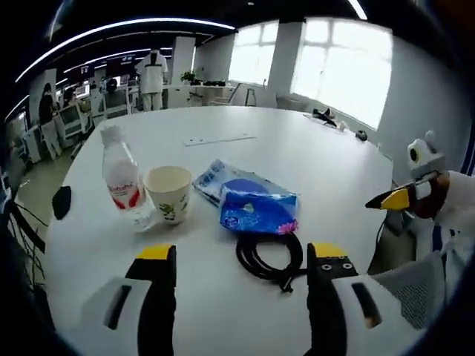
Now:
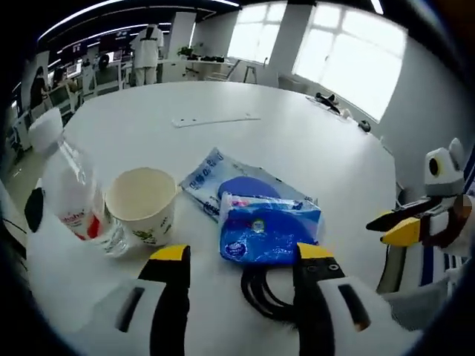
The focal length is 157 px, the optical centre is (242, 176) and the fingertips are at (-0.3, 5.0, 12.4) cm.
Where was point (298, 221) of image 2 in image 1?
[279, 204]
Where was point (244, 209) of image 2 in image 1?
[238, 194]
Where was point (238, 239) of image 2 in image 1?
[234, 215]
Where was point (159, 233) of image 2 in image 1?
[178, 209]
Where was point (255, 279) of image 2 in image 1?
[247, 245]
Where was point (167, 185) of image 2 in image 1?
[185, 175]
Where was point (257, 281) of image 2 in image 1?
[249, 249]
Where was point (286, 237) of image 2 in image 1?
[271, 216]
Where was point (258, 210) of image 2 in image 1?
[248, 195]
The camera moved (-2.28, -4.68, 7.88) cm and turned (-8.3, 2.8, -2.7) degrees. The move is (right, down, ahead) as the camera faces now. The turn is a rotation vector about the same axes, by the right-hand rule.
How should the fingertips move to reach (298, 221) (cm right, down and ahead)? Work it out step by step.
Same point in image 1: (279, 204)
Lens distortion: small
With the camera's turn undone = (279, 204) rotated by (8.3, -2.8, 2.7) degrees = (270, 182)
Shift in y = 182 - 221 = -39 px
Pixels from centre = 182 - 176 = 6 px
Depth = (focal length * move down - pixels from centre * move ahead) / shift = (157 * (-4.68) - 6 * 7.88) / (-39) = (-734.76 - 47.28) / (-39) = -782.04 / (-39) = 20.1 cm
Right of the camera: about 7.8 cm
Down from the camera: about 6.2 cm
From the fingertips = (right, down, depth) - fingertips = (7.8, 6.2, 20.1) - (-0.3, 5.0, 12.4) = (8.1, 1.2, 7.7) cm
Would the fingertips close on that exact spot? no
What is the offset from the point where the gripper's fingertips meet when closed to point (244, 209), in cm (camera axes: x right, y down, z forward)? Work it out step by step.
Same point in image 1: (238, 194)
Lens distortion: small
With the camera's turn undone = (238, 194) rotated by (8.3, -2.8, 2.7) degrees = (230, 171)
Shift in y = 171 - 209 = -38 px
Pixels from centre = 171 - 176 = -5 px
Depth = (focal length * move down - pixels from centre * move ahead) / shift = (157 * (-4.68) - (-5) * 7.88) / (-38) = (-734.76 - (-39.4)) / (-38) = -695.36 / (-38) = 18.3 cm
Right of the camera = (x - centre x) * depth / focal length = (244 - 242) * 18.3 / 157 = 0.2 cm
Down from the camera = (y - centre y) * depth / focal length = (209 - 176) * 18.3 / 157 = 3.8 cm
From the fingertips = (right, down, depth) - fingertips = (0.2, 3.8, 18.3) - (-0.3, 5.0, 12.4) = (0.5, -1.2, 5.9) cm
Would the fingertips close on that exact spot? no
